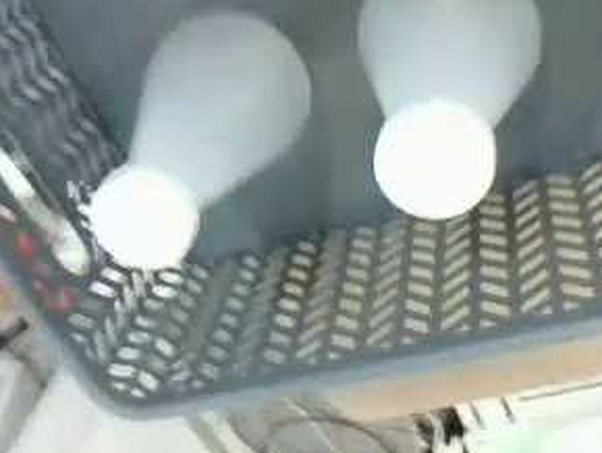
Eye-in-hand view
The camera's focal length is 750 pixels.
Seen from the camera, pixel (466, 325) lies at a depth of 12.0 in.
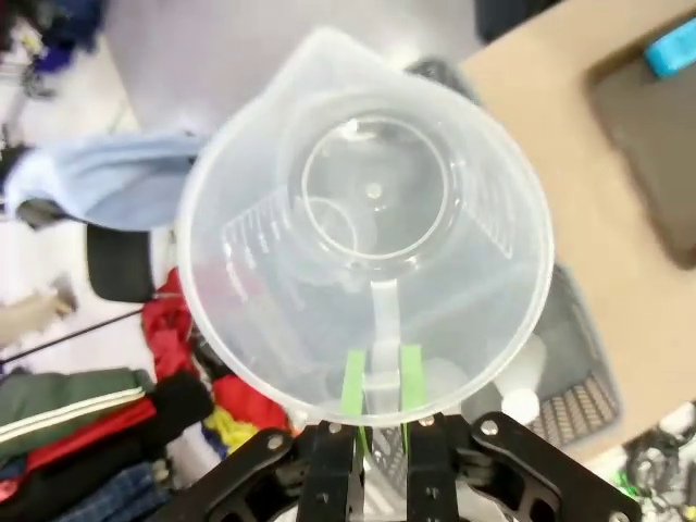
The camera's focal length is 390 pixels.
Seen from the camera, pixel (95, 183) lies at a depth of 42.4 in.
